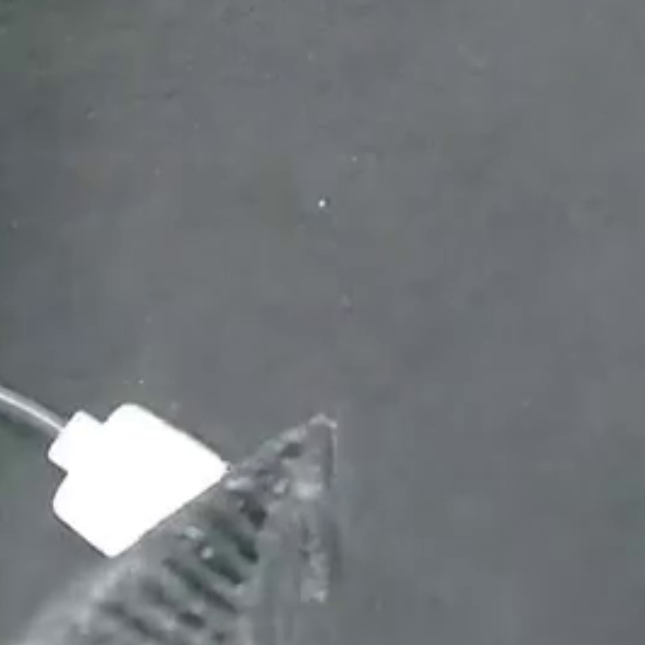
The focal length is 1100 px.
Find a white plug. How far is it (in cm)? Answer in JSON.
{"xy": [132, 469], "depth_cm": 27.9}
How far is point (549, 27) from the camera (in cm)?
29.8
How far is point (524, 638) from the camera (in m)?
0.306
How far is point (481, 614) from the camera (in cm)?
30.3
